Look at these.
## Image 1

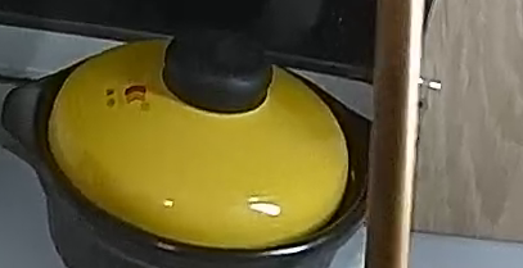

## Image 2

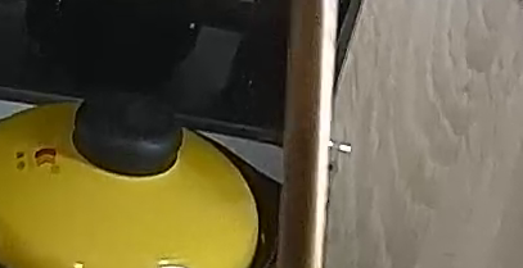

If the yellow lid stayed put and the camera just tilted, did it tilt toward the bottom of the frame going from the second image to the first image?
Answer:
Yes.
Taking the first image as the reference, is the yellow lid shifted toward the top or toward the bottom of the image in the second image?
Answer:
Toward the bottom.
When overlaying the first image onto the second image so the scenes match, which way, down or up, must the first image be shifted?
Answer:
Down.
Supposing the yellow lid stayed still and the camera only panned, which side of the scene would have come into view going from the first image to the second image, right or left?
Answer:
Right.
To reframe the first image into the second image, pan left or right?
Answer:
Right.
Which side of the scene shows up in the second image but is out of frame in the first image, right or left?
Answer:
Right.
